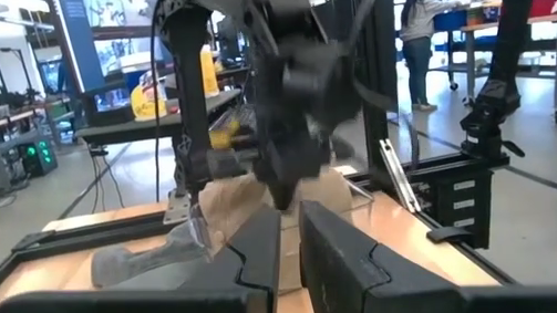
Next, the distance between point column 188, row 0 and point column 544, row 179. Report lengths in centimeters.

The distance is about 303.8 cm.

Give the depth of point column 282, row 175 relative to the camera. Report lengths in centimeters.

Depth: 40.7 cm.

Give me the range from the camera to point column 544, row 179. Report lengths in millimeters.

Roughly 2712 mm.

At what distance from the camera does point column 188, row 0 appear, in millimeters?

488 mm or so.

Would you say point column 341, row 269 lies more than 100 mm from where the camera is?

No

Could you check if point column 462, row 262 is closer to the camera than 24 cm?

No

